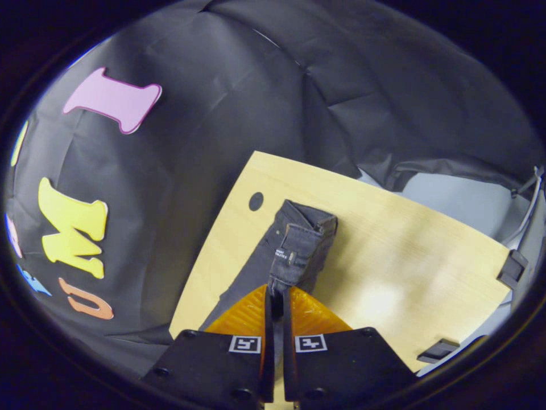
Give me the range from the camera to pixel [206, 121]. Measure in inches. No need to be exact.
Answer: 18 in
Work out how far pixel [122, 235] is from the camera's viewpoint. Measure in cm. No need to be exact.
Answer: 40 cm
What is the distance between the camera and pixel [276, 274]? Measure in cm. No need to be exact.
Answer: 15 cm
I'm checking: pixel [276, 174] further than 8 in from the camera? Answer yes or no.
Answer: yes
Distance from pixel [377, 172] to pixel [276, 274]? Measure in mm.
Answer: 1021 mm
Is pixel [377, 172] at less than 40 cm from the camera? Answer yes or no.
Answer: no
